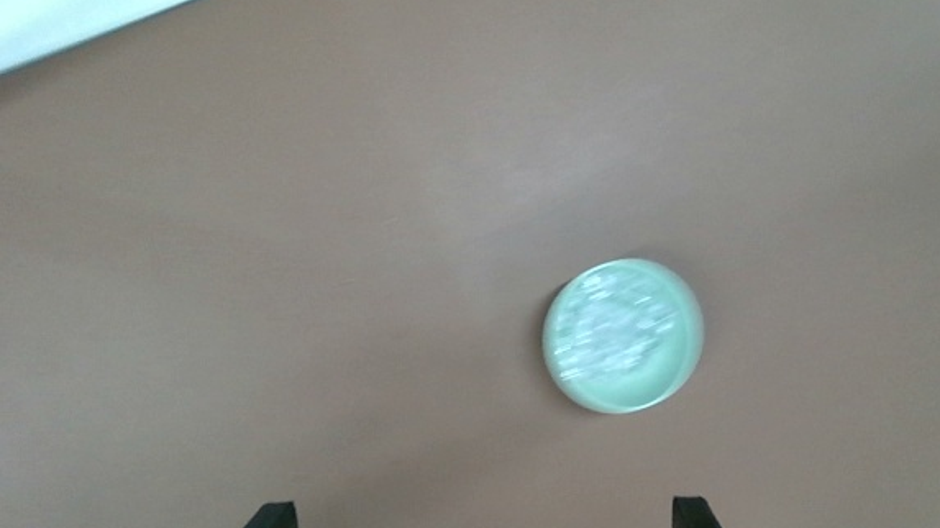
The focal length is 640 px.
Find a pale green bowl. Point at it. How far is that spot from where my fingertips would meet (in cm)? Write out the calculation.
Where the fingertips would meet: at (486, 510), depth: about 16.4 cm
Pale green bowl: at (665, 368), depth: about 58.8 cm
Ahead = object depth - fingertip depth = 58.8 - 16.4 = 42.4 cm
Right of the fingertips: about 13.7 cm
Down from the fingertips: about 2.2 cm
Distance = sqrt(ahead^2 + right^2 + down^2) = sqrt(42.4^2 + 13.7^2 + 2.2^2) = 44.6 cm
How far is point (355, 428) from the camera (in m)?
0.588
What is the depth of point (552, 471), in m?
0.607
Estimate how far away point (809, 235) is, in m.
0.628
